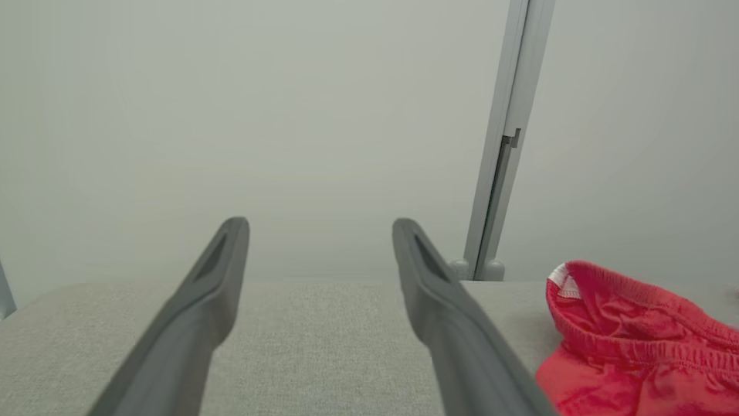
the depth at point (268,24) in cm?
57.7
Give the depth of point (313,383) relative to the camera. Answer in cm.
29.1
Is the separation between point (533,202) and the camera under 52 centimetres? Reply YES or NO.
NO
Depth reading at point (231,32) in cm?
57.6
